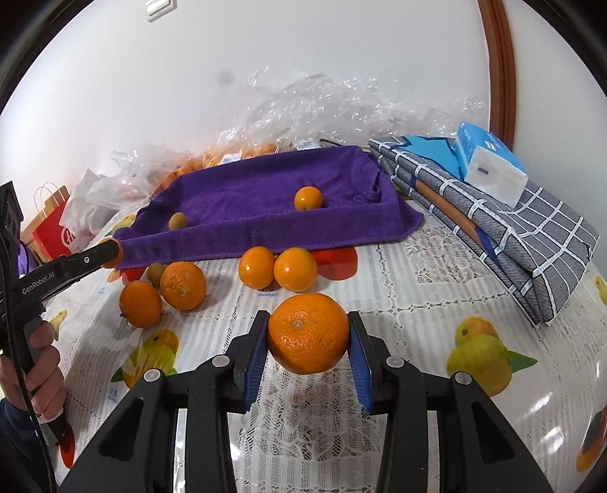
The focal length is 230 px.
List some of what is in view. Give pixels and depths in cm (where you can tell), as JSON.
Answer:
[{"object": "folded checked cloth", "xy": [493, 212], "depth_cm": 15.4}, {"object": "tissue pack", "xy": [489, 167], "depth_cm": 20.3}, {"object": "red paper bag", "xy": [49, 228]}, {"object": "towel", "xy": [266, 205], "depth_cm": 28.9}, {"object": "small green fruit", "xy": [154, 274], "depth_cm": 20.4}]

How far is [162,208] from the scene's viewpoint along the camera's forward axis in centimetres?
30.6

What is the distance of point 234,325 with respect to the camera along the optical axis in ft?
0.55

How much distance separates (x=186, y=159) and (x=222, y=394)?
0.54 metres

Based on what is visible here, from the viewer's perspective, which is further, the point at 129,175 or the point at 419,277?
the point at 129,175

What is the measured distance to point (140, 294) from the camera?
0.16 m

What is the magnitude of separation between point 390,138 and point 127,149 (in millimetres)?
696

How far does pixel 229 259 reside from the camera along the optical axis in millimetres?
226

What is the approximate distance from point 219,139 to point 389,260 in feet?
1.53

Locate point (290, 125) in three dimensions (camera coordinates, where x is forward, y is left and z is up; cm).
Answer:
(41.9, 3.6, 26.9)

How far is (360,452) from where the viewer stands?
0.09 meters

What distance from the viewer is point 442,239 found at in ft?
0.68

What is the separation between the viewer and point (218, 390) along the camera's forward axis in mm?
61

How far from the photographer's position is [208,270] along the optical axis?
0.22 m

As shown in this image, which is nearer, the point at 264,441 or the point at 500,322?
the point at 264,441

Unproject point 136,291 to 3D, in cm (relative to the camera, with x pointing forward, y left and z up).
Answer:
(15.5, 14.4, -2.8)

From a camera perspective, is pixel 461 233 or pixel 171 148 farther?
pixel 171 148

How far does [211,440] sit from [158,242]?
0.769 ft
